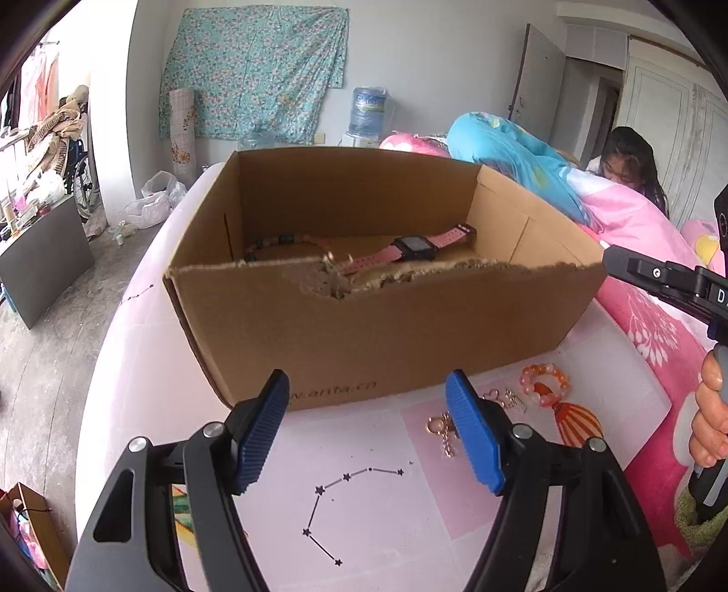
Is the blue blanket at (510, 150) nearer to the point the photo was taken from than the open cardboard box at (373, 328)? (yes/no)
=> no
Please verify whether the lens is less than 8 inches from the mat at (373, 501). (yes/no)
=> yes
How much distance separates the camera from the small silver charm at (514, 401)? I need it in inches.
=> 7.5 inches
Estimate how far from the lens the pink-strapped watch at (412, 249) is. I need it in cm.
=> 29.9 centimeters
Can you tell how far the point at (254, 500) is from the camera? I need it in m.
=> 0.121 meters
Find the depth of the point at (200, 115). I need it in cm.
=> 139.6 centimeters
